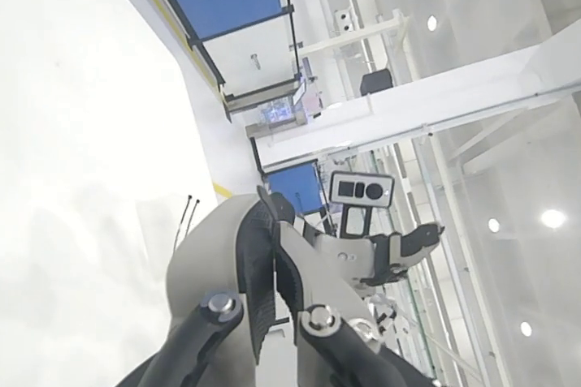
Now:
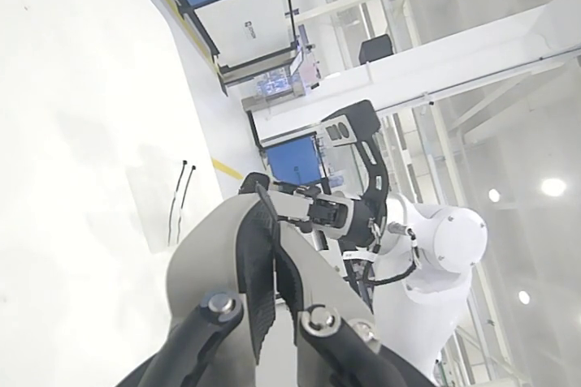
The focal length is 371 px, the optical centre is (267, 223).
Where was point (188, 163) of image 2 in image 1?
[193, 197]
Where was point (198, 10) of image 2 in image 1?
[206, 43]
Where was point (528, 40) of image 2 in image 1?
[523, 77]
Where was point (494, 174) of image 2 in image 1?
[493, 205]
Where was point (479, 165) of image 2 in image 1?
[478, 196]
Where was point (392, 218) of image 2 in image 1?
moved
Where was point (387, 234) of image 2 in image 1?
moved
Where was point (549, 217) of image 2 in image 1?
[549, 248]
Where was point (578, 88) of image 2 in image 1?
[574, 124]
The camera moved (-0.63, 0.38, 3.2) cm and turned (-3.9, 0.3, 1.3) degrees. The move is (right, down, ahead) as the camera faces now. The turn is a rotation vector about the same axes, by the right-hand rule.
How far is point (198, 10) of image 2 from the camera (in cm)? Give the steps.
In image 1: (206, 43)
Lens distortion: small
With the camera's turn undone = (206, 43) rotated by (3.9, -0.3, -1.3) degrees = (197, 12)
Disparity in y = 12 − 10 = 2 px, too small to triangulate
Estimated depth ≈ 325.8 cm
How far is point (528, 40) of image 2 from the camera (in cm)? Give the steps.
In image 1: (523, 77)
Lens distortion: small
With the camera's turn undone = (523, 77) rotated by (3.9, -0.3, -1.3) degrees = (524, 42)
Disparity in x = 524 − 528 = -4 px, too small to triangulate
Estimated depth ≈ 279.4 cm
